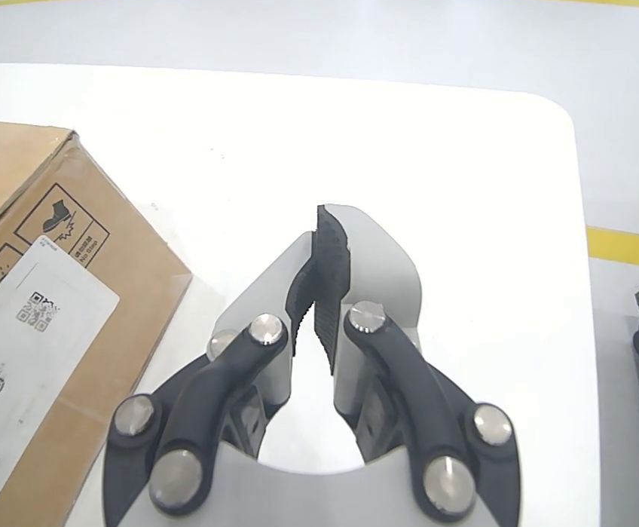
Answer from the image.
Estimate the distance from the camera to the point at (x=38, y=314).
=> The point at (x=38, y=314) is at a depth of 192 mm.
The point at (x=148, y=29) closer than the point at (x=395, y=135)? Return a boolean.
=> false
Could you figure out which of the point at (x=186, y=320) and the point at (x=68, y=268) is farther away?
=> Between the point at (x=186, y=320) and the point at (x=68, y=268), the object deeper in the scene is the point at (x=186, y=320).
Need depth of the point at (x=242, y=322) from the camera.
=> The image puts the point at (x=242, y=322) at a depth of 92 mm.
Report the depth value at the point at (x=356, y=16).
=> Seen from the camera, the point at (x=356, y=16) lies at a depth of 1661 mm.
